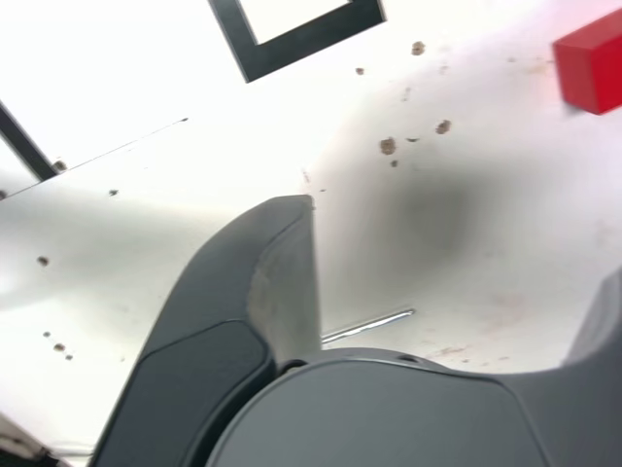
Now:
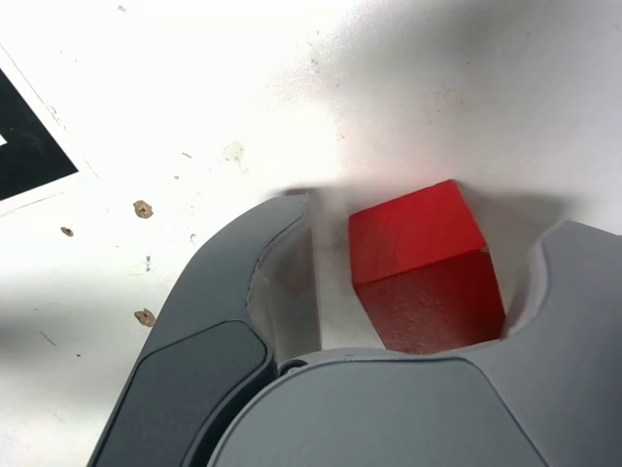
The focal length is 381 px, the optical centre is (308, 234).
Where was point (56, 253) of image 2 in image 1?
[344, 91]
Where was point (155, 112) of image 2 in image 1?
out of view
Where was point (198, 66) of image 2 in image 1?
out of view
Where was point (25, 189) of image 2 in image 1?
[345, 38]
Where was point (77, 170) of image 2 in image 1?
[386, 20]
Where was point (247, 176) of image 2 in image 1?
[492, 18]
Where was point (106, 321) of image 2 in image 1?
[357, 152]
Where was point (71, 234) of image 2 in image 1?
[361, 74]
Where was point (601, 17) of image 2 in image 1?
out of view
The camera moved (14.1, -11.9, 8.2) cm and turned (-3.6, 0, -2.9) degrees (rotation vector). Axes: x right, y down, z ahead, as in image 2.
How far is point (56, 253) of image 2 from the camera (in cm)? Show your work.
Same point in image 1: (344, 91)
Lens distortion: small
Corrected for the turn = (344, 91) rotated by (3.6, 0, 2.9) degrees = (353, 65)
Shift in x = 353 - 56 = 297 px
Pixels from centre = 353 - 308 = 45 px
Depth = (focal length × move right - pixels from centre × move ahead) / shift = (381 × 14.1 - 45 × 8.2) / 297 = (5372.1 - 369) / 297 = 5003.1 / 297 = 16.8 cm
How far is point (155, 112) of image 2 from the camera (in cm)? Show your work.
Same point in image 1: out of view, so can't triangulate
Depth ≈ 12.7 cm
